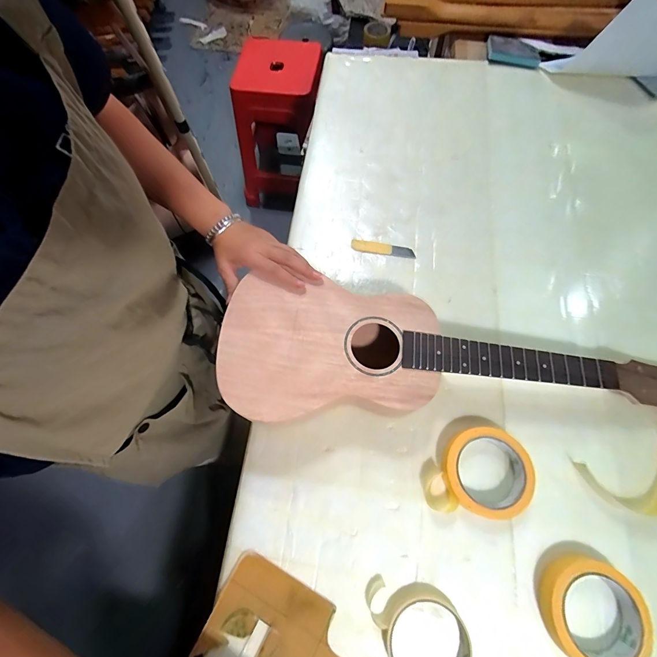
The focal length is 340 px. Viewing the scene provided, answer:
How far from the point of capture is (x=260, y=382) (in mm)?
386

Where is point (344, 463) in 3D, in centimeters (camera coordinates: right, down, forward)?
(2.0, 17.0, 42.2)

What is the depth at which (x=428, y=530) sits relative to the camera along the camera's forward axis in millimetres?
391

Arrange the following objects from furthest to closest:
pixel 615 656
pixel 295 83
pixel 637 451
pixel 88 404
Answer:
1. pixel 295 83
2. pixel 637 451
3. pixel 615 656
4. pixel 88 404

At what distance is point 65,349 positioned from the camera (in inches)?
7.61

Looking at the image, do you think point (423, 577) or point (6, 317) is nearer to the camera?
point (6, 317)

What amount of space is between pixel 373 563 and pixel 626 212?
690mm

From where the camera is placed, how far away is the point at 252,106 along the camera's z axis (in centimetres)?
112.8

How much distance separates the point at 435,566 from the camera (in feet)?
1.243

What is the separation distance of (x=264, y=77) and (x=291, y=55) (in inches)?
4.45

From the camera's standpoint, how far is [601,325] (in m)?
0.472

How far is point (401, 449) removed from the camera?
42.2 cm

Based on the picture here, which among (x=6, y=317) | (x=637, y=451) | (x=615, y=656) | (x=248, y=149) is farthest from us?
(x=248, y=149)

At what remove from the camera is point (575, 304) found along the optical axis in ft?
1.555

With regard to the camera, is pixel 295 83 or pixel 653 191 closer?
pixel 653 191

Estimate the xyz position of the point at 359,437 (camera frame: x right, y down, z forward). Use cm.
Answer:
(4.0, 14.1, 43.2)

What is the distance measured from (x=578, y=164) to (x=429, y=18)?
1.559ft

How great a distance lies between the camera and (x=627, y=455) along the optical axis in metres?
0.410

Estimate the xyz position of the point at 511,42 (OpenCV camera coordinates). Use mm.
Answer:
(391, -610, 716)

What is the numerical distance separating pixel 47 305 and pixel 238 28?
2.570 m

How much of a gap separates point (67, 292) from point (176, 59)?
235.7cm

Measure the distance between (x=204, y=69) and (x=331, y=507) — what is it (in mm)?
2278

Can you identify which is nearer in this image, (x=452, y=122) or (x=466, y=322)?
(x=466, y=322)
